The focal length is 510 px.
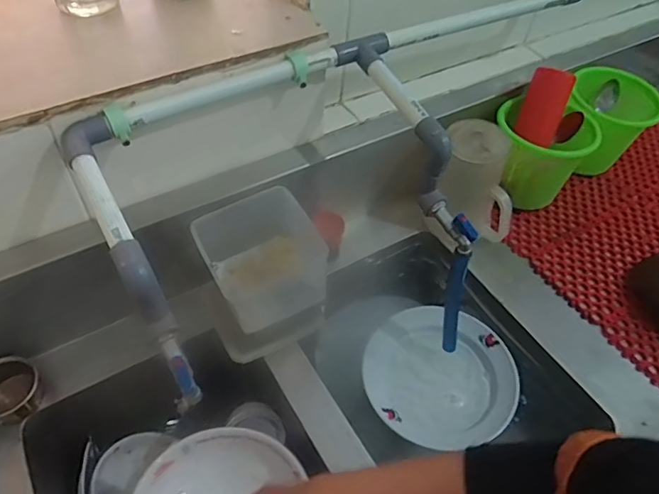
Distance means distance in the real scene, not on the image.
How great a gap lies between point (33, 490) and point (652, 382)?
78.1cm

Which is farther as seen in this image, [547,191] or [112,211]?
[547,191]

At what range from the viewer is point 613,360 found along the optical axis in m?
0.704

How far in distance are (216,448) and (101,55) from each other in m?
0.449

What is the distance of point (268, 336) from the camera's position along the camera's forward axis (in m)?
0.664

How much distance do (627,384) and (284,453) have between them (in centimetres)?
47.7

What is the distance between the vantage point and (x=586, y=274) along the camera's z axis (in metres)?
0.787

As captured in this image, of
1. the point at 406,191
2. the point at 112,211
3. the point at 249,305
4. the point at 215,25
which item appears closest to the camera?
the point at 112,211

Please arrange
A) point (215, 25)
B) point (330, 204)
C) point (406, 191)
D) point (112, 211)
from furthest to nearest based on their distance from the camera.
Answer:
point (330, 204) → point (406, 191) → point (215, 25) → point (112, 211)

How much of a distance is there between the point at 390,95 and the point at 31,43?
0.406 m

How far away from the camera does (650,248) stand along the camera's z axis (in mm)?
829

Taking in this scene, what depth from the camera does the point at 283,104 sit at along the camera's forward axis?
62.8cm

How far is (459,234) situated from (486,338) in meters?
0.234

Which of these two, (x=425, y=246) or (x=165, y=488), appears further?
(x=425, y=246)

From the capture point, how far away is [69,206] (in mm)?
580

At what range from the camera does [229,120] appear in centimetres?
60.4

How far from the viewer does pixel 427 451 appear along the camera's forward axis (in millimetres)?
645

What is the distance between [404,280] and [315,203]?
0.193 m

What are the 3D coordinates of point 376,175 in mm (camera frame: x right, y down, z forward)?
(70, -107, 756)

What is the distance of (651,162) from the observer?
0.933 meters

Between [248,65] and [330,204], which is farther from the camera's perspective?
[330,204]

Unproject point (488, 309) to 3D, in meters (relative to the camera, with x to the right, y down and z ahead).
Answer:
(0.239, 0.094, 0.765)

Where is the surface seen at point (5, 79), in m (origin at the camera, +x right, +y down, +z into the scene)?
(-0.337, -0.174, 0.522)
